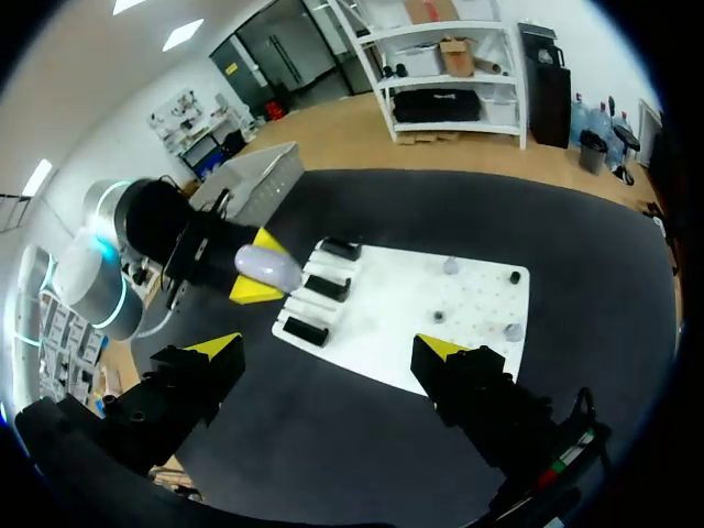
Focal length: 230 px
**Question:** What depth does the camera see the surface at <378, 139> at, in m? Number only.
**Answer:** 1.97

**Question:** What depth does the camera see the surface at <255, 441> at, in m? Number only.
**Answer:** 0.21

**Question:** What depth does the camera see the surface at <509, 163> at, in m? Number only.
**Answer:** 1.20

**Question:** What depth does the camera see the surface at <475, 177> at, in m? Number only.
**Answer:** 0.32

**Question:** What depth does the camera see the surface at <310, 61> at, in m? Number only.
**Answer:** 2.88

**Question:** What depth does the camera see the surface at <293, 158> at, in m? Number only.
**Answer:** 0.50

